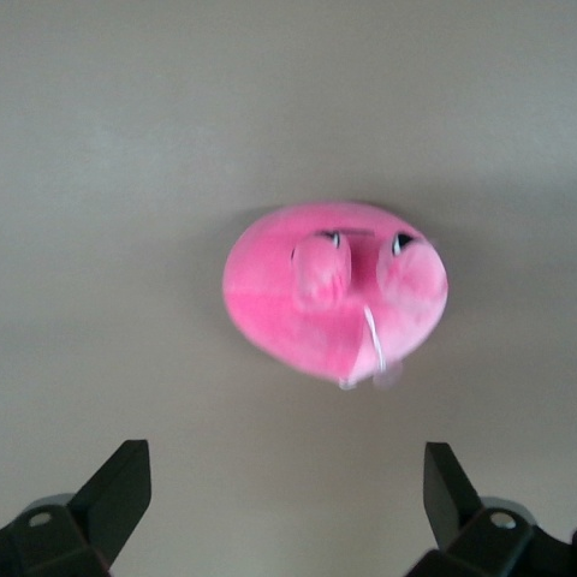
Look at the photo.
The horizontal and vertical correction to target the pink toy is 21 millimetres right and 55 millimetres up.
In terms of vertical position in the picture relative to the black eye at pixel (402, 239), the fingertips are further down.
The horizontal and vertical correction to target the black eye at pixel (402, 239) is 65 millimetres right and 85 millimetres up.
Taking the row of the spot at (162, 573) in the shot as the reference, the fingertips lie above it.
